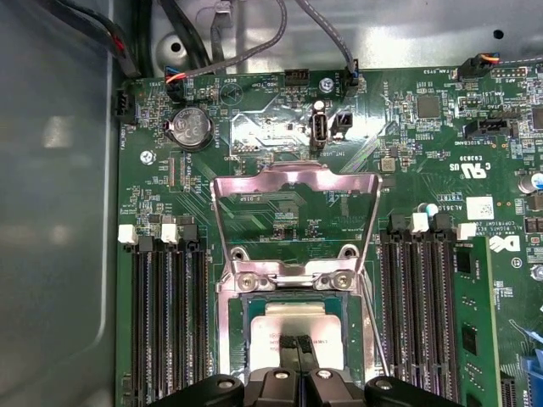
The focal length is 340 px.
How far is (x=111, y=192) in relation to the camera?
0.564 feet

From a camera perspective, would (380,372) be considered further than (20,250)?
Yes

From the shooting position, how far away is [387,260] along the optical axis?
165 mm

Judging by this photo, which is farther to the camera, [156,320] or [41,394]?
[156,320]

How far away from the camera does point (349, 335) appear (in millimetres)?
162

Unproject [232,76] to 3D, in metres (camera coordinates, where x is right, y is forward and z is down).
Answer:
(-0.020, 0.179, -0.070)

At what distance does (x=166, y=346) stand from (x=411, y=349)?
0.12 metres

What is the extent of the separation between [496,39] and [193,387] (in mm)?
230

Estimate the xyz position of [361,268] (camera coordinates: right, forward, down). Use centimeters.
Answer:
(4.4, 16.4, 2.9)

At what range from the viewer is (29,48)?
120 mm

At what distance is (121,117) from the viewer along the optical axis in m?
0.17

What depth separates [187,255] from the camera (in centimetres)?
16.7

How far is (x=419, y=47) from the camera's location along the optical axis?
190mm

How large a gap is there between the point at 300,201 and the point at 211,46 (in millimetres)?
108

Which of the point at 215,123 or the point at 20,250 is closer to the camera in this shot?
the point at 20,250

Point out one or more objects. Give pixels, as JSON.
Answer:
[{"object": "cpu cover", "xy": [293, 174]}]

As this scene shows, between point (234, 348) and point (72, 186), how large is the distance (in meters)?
0.11

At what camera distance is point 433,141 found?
0.562 feet
